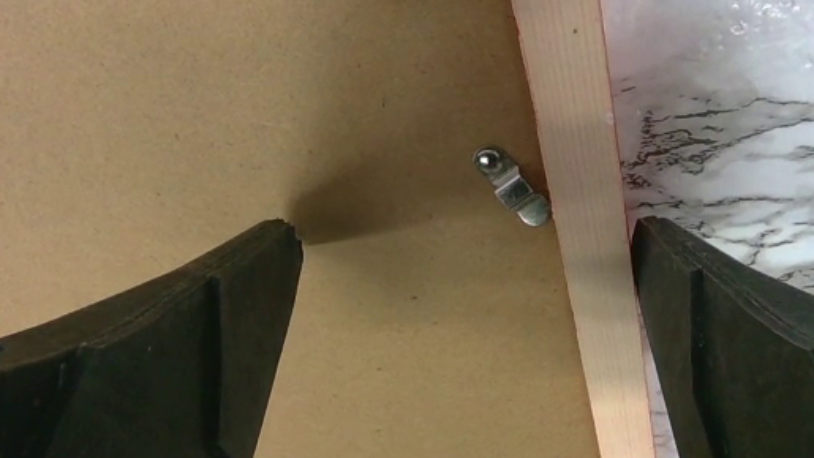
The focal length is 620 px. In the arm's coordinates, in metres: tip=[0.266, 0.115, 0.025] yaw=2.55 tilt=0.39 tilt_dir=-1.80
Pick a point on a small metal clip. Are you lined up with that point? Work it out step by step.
Small metal clip: pixel (497, 166)
Spot straight below the gripper: (468, 222)
Error right in the image ≈ 0.008 m
Error up in the image ≈ 0.017 m
Image right, in the arm's axes = (cos(yaw), sin(yaw)) = (cos(2.55), sin(2.55)) = (-0.830, 0.558)
Image up, in the arm's axes = (-sin(yaw), cos(yaw)) = (-0.558, -0.830)
Move = error right × image right + error up × image up = 0.008 × (-0.830, 0.558) + 0.017 × (-0.558, -0.830) = (-0.016, -0.010) m
New position = tip + move = (0.266, 0.115) + (-0.016, -0.010) = (0.250, 0.105) m
Distance to move = √((-0.016)² + (-0.010)²) = 0.019 m
Lined up (within 0.02 m)? 0.019 < 0.02, so yes
